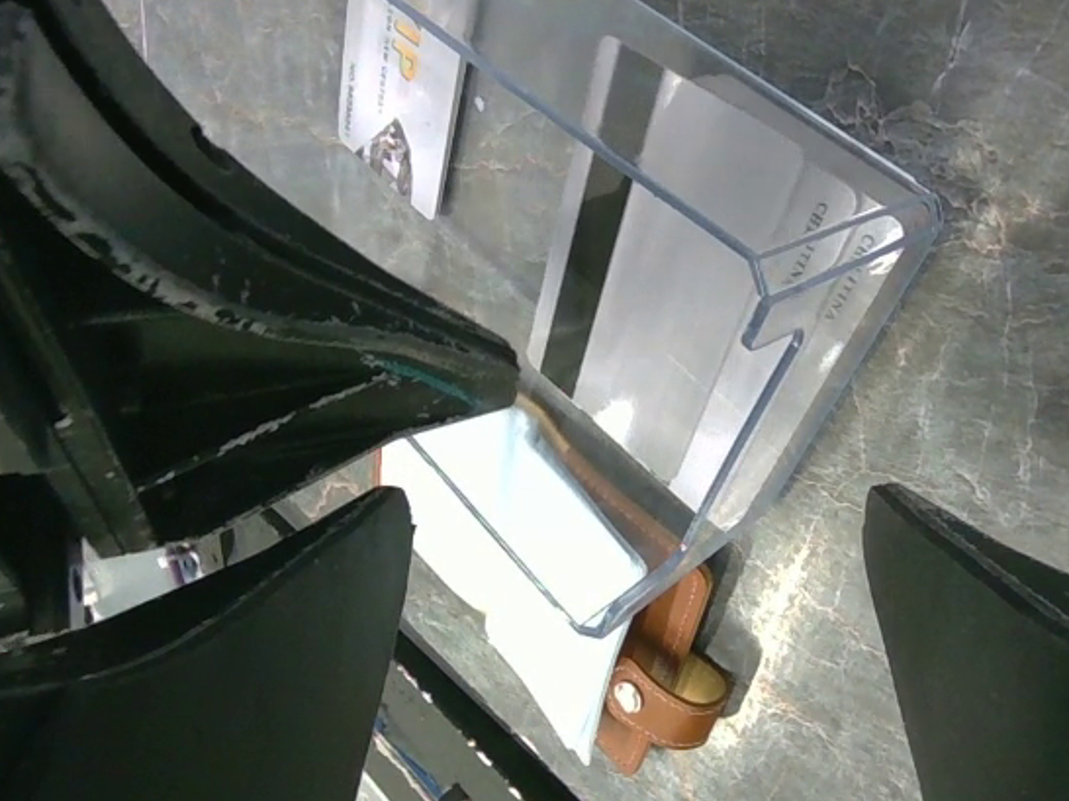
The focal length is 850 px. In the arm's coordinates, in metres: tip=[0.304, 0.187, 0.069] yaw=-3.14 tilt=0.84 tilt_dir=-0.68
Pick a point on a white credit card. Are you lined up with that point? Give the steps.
White credit card: pixel (402, 69)
Spot straight below the gripper: (817, 401)
Offset right in the image ≈ -0.139 m
Offset up in the image ≈ 0.069 m
Image right, in the arm's axes = (cos(yaw), sin(yaw)) = (cos(-3.14), sin(-3.14)) = (-1.000, -0.002)
Image up, in the arm's axes = (-sin(yaw), cos(yaw)) = (0.002, -1.000)
Move = offset right × image right + offset up × image up = -0.139 × (-1.000, -0.002) + 0.069 × (0.002, -1.000) = (0.139, -0.069) m
New position = tip + move = (0.304, 0.187) + (0.139, -0.069) = (0.443, 0.118) m
Length of the move = √(0.139² + (-0.069)²) = 0.155 m
Lined up (within 0.02 m)? 0.155 ≥ 0.02, so no
